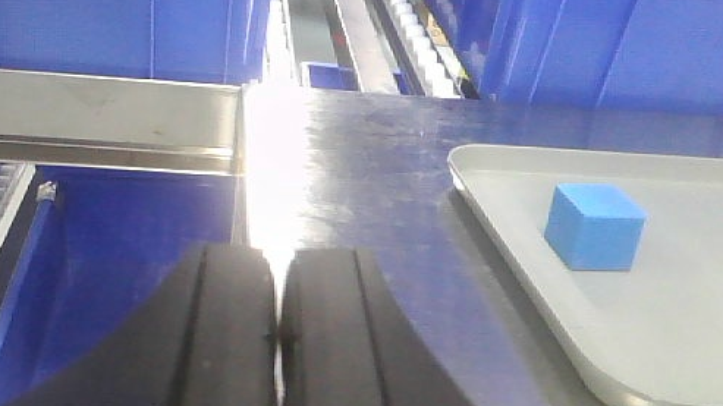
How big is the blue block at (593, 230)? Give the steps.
True size ~ 5.1 cm
Edges: (585, 269), (605, 183)
Size in the image = sqrt((605 - 585)**2 + (269 - 183)**2) = 88 px
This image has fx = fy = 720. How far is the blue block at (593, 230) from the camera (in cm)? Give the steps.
Distance from the camera = focal length * true size / size in the image = 720 * 5.1 / 88 = 41.7 cm
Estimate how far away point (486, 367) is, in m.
0.326
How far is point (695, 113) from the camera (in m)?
0.668
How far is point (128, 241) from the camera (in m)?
1.208
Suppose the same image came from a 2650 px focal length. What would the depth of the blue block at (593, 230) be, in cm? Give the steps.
Distance from the camera = focal length * true size / size in the image = 2650 * 5.1 / 88 = 153.6 cm
